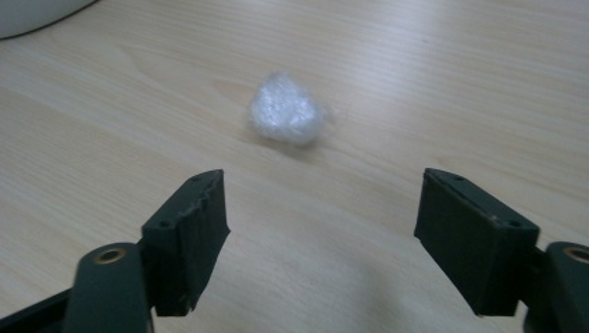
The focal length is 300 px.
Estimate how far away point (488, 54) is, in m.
0.225
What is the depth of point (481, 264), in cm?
7.0
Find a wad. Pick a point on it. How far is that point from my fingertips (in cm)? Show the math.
Where the fingertips would meet: at (317, 183), depth ≈ 11.2 cm
Wad: at (288, 108), depth ≈ 17.3 cm
Ahead = object depth − fingertip depth = 17.3 − 11.2 = 6.1 cm
Right of the fingertips ≈ -1.2 cm
Down from the fingertips ≈ -3.9 cm
Straight-line distance = √(ahead² + right² + down²) = √(6.1² + (-1.2)² + (-3.9)²) = 7.3 cm
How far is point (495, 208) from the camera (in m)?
0.071
